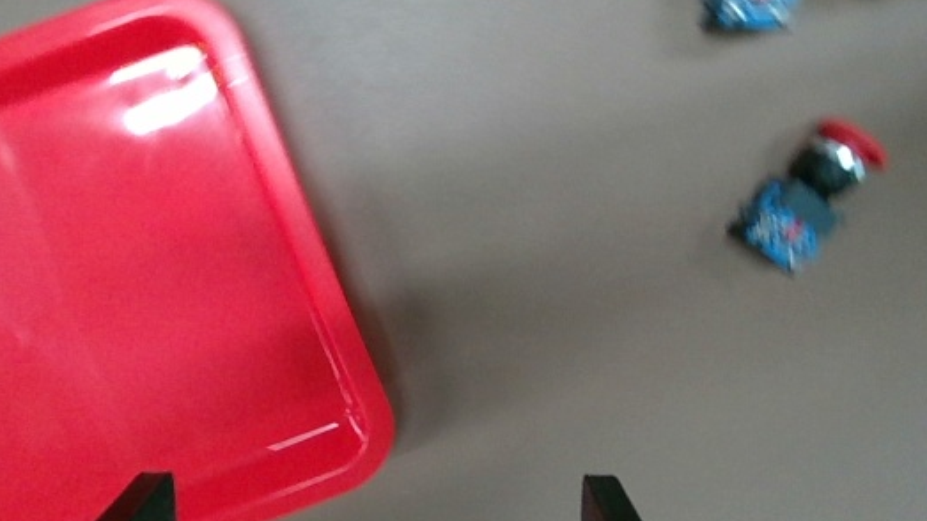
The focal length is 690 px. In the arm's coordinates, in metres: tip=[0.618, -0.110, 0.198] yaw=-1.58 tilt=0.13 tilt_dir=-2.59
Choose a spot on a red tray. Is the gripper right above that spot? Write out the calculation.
Red tray: at (96, 296)
Where the gripper would land: (377, 272)
Gap right in the image ≈ -0.146 m
Gap up in the image ≈ -0.008 m
Image right, in the arm's axes = (cos(yaw), sin(yaw)) = (cos(-1.58), sin(-1.58)) = (-0.009, -1.000)
Image up, in the arm's axes = (-sin(yaw), cos(yaw)) = (1.000, -0.009)
Move = gap right × image right + gap up × image up = -0.146 × (-0.009, -1.000) + (-0.008) × (1.000, -0.009) = (-0.007, 0.146) m
New position = tip + move = (0.618, -0.110) + (-0.007, 0.146) = (0.611, 0.036) m
Length of the move = √((-0.007)² + 0.146²) = 0.146 m
Lined up (within 0.02 m)? 0.146 ≥ 0.02, so no
